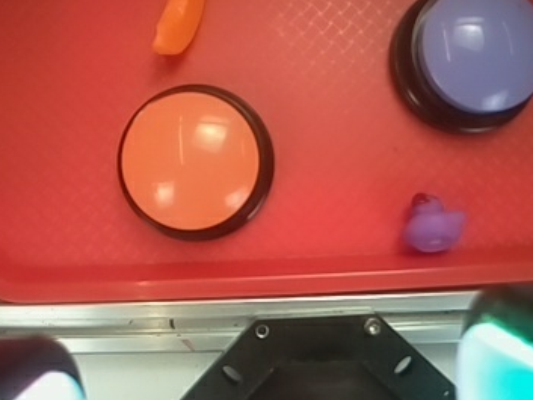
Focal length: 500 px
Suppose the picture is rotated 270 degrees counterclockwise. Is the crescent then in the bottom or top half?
Top.
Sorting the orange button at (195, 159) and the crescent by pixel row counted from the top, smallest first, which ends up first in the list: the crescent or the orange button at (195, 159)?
The crescent.
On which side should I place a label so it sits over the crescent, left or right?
Left.
